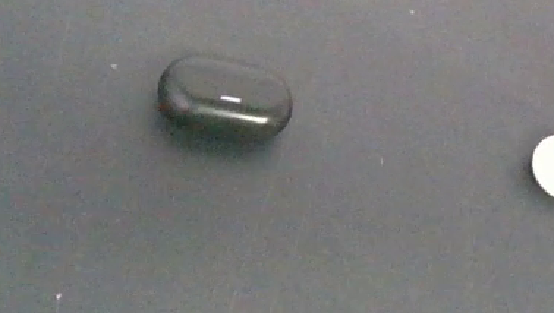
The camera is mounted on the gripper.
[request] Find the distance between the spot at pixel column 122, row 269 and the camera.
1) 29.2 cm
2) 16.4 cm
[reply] 1) 29.2 cm
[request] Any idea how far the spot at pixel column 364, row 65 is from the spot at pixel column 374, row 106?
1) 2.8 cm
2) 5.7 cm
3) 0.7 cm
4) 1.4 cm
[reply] 1) 2.8 cm
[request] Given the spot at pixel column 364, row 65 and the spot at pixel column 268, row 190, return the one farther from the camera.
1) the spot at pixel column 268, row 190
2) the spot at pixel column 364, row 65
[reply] 2) the spot at pixel column 364, row 65
